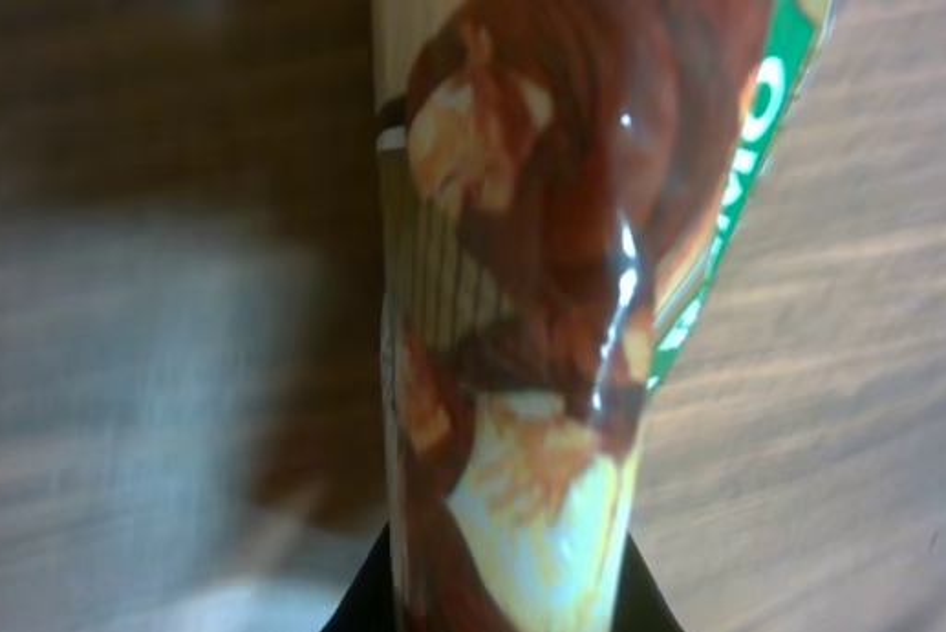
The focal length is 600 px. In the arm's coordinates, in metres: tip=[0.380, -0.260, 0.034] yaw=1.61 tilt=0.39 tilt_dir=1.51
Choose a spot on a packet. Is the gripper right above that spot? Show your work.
Packet: at (571, 119)
Spot straight below the gripper: (416, 412)
Gap right in the image ~ 0.001 m
Gap up in the image ~ 0.067 m
Image right, in the arm's axes = (cos(yaw), sin(yaw)) = (cos(1.61), sin(1.61)) = (-0.039, 0.999)
Image up, in the arm's axes = (-sin(yaw), cos(yaw)) = (-0.999, -0.039)
Move = gap right * image right + gap up * image up = 0.001 * (-0.039, 0.999) + 0.067 * (-0.999, -0.039) = (-0.067, -0.002) m
New position = tip + move = (0.380, -0.260) + (-0.067, -0.002) = (0.313, -0.262) m
Length of the move = sqrt((-0.067)**2 + (-0.002)**2) = 0.067 m
Lined up (within 0.02 m)? 0.067 >= 0.02, so no
